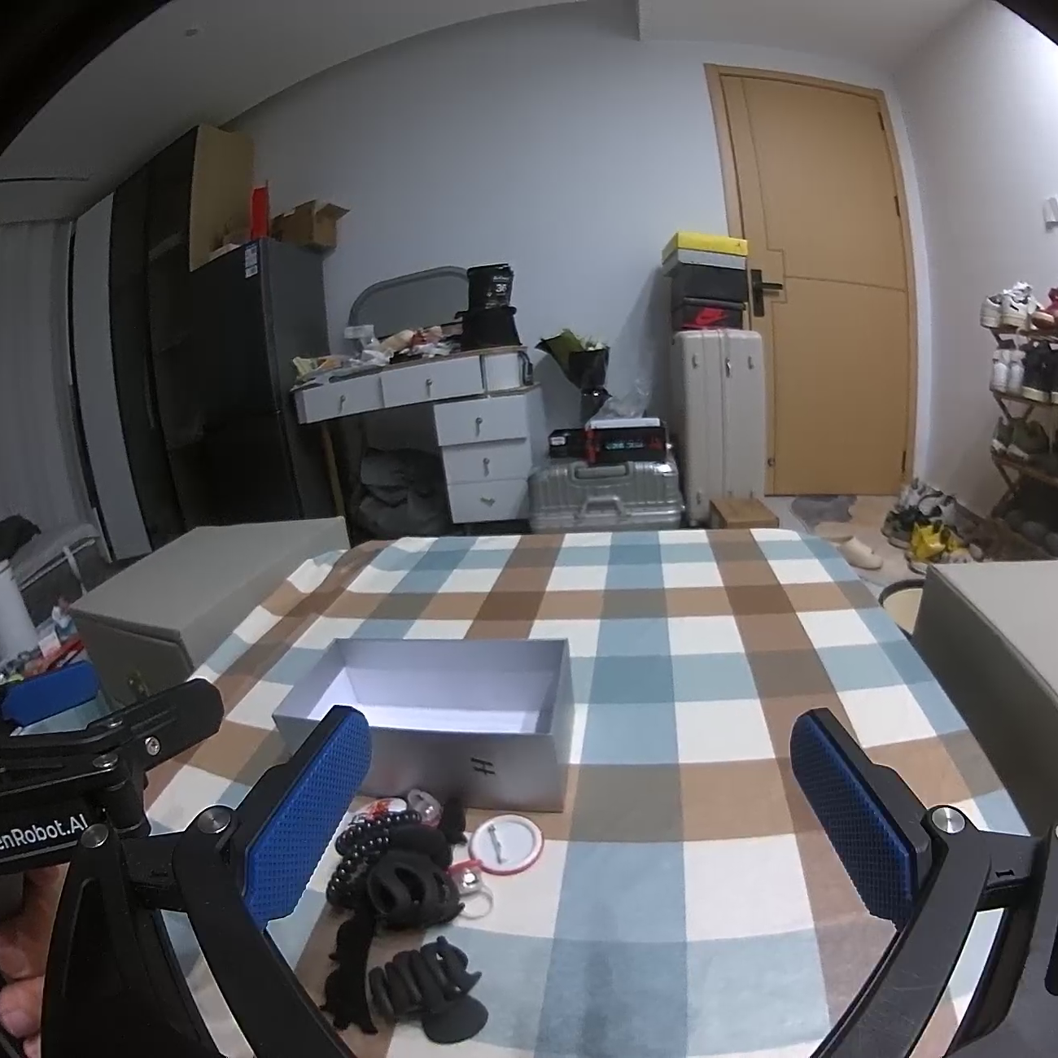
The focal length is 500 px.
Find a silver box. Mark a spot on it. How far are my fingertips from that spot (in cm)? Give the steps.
Where the fingertips would meet: pixel (588, 704), depth ≈ 12.9 cm
Silver box: pixel (572, 497), depth ≈ 152.7 cm
Ahead = object depth - fingertip depth = 152.7 - 12.9 = 139.8 cm
Right of the fingertips ≈ -3.8 cm
Down from the fingertips ≈ -24.5 cm
Total distance = √(ahead² + right² + down²) = √(139.8² + (-3.8)² + (-24.5)²) = 142.0 cm
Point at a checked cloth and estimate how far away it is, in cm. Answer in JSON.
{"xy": [685, 912], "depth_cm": 20.0}
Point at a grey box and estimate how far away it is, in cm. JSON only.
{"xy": [469, 718], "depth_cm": 35.0}
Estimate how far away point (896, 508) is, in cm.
189.4
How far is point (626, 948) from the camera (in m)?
0.184
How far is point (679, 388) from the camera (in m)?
1.690
